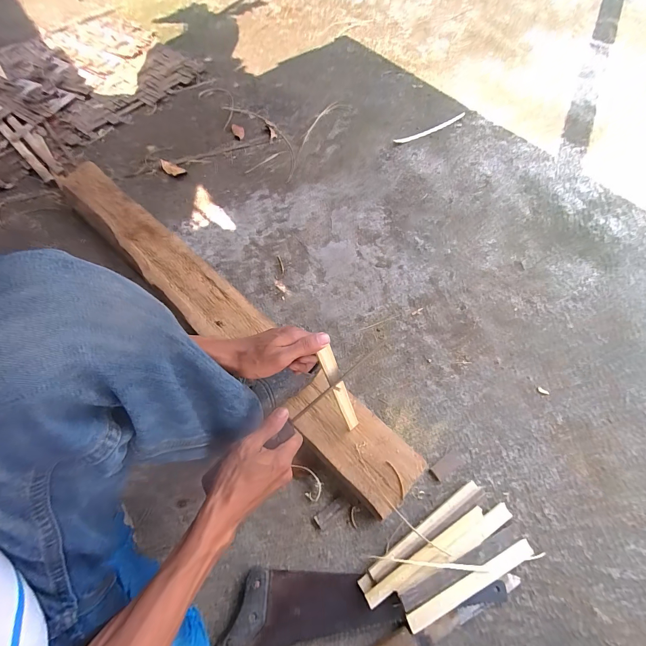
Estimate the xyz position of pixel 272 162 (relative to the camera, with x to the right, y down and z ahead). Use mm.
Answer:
(-153, -490, 978)

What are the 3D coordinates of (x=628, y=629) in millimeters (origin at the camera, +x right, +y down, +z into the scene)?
(447, 448, 469)

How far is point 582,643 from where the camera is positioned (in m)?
0.47

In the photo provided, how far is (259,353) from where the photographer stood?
376mm

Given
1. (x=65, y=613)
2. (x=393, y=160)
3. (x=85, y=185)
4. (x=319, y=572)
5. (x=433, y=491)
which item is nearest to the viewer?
(x=65, y=613)

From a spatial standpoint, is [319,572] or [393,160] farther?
[393,160]

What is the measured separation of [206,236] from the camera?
85.3cm

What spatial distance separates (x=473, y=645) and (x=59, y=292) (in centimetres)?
67.1

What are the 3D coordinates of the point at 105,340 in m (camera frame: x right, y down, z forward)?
(-0.119, 0.010, 0.176)

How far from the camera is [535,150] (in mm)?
964

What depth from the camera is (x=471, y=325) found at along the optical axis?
714mm

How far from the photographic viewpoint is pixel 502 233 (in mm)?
828

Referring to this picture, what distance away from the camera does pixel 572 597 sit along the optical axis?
0.49 m

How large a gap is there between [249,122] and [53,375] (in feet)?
3.81

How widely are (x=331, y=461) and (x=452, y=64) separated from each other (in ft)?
4.63

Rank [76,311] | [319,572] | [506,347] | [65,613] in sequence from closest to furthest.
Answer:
[76,311] → [65,613] → [319,572] → [506,347]

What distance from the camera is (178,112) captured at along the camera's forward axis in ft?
3.57

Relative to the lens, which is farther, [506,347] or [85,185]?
[85,185]

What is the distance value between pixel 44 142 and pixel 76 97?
229mm

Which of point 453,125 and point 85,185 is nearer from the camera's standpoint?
point 85,185

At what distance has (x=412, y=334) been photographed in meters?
0.71

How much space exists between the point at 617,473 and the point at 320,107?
4.106ft

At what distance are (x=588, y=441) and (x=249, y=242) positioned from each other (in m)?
0.84
